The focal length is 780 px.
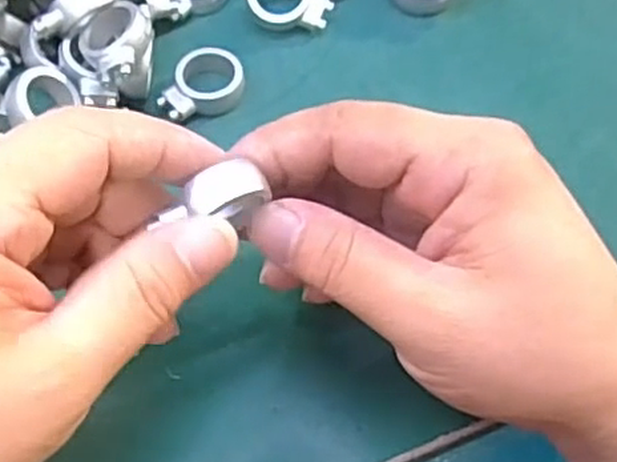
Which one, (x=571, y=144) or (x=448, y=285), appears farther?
(x=571, y=144)

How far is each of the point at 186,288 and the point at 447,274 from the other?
6.3cm

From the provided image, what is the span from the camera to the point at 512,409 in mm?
193

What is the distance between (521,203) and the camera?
186mm

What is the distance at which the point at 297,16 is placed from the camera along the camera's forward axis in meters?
0.305

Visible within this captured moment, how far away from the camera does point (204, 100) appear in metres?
0.286

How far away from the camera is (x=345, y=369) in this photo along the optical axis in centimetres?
24.4

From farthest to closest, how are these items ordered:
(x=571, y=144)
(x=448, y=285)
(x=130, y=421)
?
(x=571, y=144) → (x=130, y=421) → (x=448, y=285)

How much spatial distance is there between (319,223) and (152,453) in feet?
0.302

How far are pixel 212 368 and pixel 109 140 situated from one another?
96mm

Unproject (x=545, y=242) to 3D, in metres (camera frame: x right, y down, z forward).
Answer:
(0.055, 0.003, 0.186)

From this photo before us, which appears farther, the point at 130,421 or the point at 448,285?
the point at 130,421

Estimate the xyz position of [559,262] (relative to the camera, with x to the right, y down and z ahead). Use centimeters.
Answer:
(5.8, 0.8, 18.7)

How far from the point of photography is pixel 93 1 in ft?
0.910

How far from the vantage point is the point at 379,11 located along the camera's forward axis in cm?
31.8

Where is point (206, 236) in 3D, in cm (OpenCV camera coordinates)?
(-2.4, 0.1, 18.4)

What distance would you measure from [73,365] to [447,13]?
22.1cm

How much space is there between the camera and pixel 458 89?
0.984 feet

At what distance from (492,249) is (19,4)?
8.09 inches

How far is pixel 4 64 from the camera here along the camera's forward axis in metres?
0.290

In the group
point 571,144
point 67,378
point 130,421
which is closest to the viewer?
point 67,378

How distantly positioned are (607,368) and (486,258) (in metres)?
0.037

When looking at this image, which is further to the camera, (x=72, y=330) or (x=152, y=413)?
(x=152, y=413)
